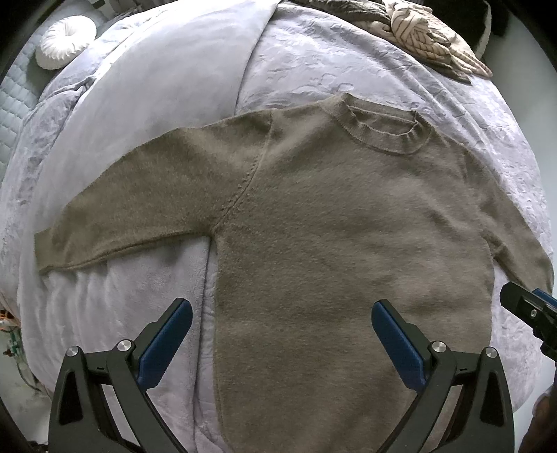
Judging by eye, the spot at (296, 418) is 18.7 centimeters from the camera.
The distance between the camera and the spot at (214, 319) comes out to 22.4 centimeters.
Measured point to point, the spot at (448, 305) and the spot at (201, 410) are 35.4 centimeters apart.
Judging by eye, the spot at (145, 119) is 24.4 centimeters from the camera.
The spot at (396, 275) has a depth from the camera of 22.2 centimeters.
The range from the camera to the spot at (448, 305) is 20.8 centimeters.
